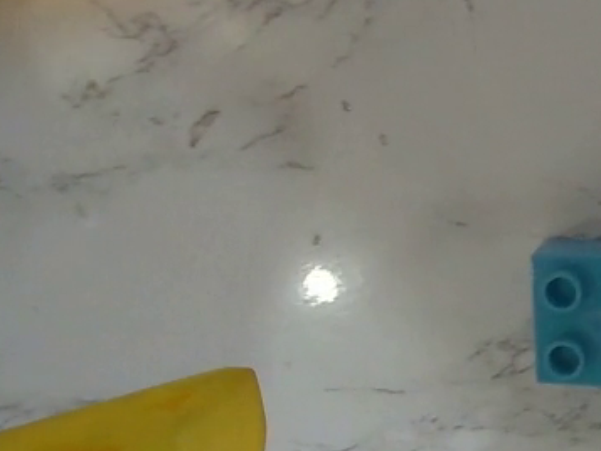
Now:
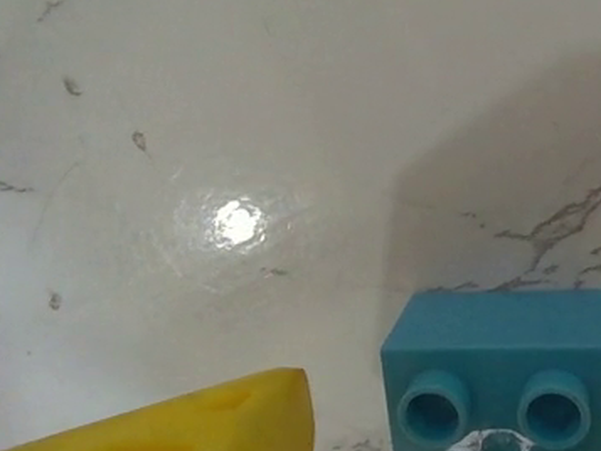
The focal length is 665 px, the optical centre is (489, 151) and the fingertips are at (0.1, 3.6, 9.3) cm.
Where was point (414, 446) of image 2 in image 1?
[550, 312]
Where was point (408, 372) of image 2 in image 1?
[547, 270]
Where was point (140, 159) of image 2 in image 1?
[382, 152]
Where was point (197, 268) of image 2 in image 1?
[409, 222]
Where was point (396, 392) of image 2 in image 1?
[540, 280]
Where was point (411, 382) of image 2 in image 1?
[549, 274]
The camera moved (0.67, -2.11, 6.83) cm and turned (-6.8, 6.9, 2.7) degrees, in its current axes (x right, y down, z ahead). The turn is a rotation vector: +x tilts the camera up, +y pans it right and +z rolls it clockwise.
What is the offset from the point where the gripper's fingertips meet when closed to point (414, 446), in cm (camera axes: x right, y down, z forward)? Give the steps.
Same point in image 1: (550, 312)
Lens distortion: small
With the camera's turn undone = (550, 312) rotated by (6.8, -6.9, -2.7) degrees = (475, 229)
Parallax in y = 229 - 446 = -217 px
Pixels from centre = 229 - 151 = 78 px
Depth = (focal length * move down - pixels from centre * move ahead) / parallax = (665 * (-2.11) - 78 * 6.83) / (-217) = (-1403.15 - 532.74) / (-217) = -1935.89 / (-217) = 8.9 cm
Right of the camera = (x - centre x) * depth / focal length = (414 - 489) * 8.9 / 665 = -1.0 cm
Down from the camera = (y - centre y) * depth / focal length = (446 - 151) * 8.9 / 665 = 3.9 cm
From the fingertips = (right, down, depth) - fingertips = (-1.0, 3.9, 8.9) - (0.1, 3.6, 9.3) = (-1.1, 0.3, -0.4) cm
Between the fingers? yes
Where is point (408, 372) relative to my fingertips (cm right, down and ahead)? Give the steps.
Same point in image 1: (547, 270)
Lens distortion: small
With the camera's turn undone = (547, 270) rotated by (6.8, -6.9, -2.7) degrees = (470, 189)
Parallax in y = 189 - 372 = -183 px
Pixels from centre = 189 - 151 = 38 px
Depth = (focal length * move down - pixels from centre * move ahead) / parallax = (665 * (-2.11) - 38 * 6.83) / (-183) = (-1403.15 - 259.54) / (-183) = -1662.69 / (-183) = 9.1 cm
Right of the camera = (x - centre x) * depth / focal length = (408 - 489) * 9.1 / 665 = -1.1 cm
Down from the camera = (y - centre y) * depth / focal length = (372 - 151) * 9.1 / 665 = 3.0 cm
From the fingertips = (right, down, depth) - fingertips = (-1.1, 3.0, 9.1) - (0.1, 3.6, 9.3) = (-1.2, -0.6, -0.2) cm
Between the fingers? yes
